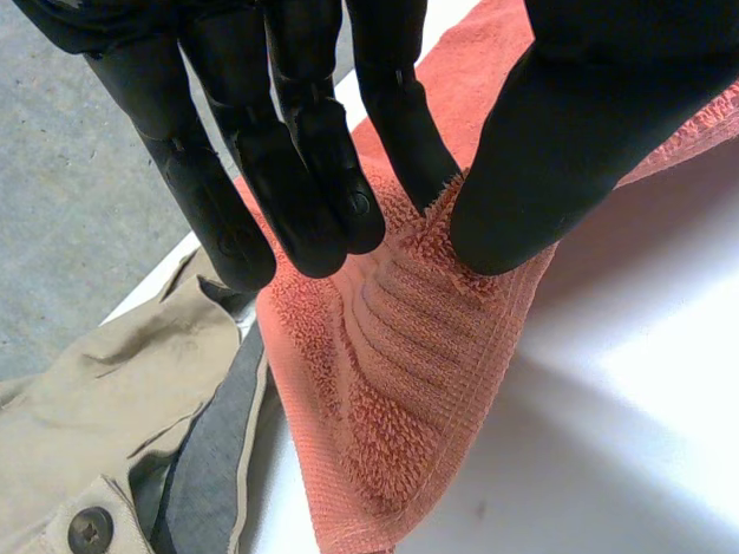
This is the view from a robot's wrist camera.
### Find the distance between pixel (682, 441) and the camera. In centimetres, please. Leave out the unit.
13.6

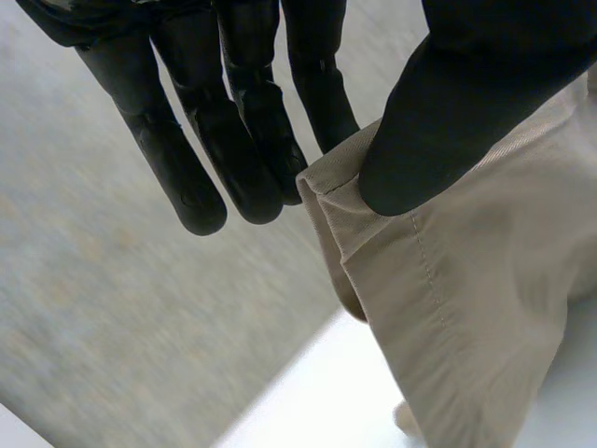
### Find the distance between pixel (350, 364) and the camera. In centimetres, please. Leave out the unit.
59.4

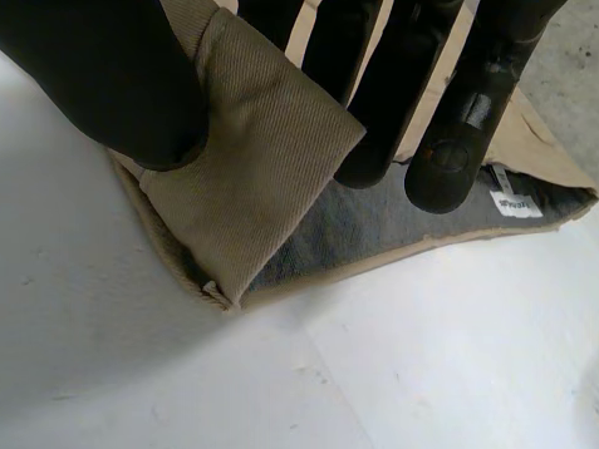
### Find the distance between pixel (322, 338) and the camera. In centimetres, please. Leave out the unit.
15.1

